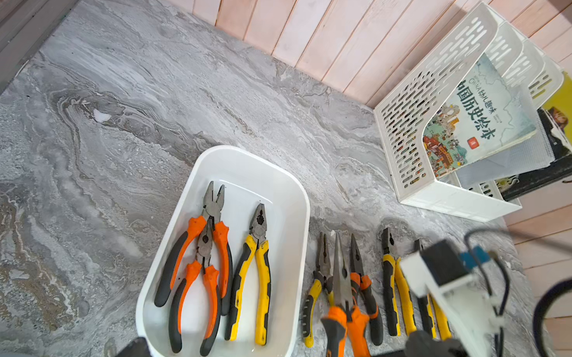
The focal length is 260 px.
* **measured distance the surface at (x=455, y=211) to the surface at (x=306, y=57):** 48.1cm
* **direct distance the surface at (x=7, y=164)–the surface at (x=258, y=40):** 47.2cm
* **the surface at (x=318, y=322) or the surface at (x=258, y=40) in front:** the surface at (x=318, y=322)
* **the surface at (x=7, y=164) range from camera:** 28.4cm
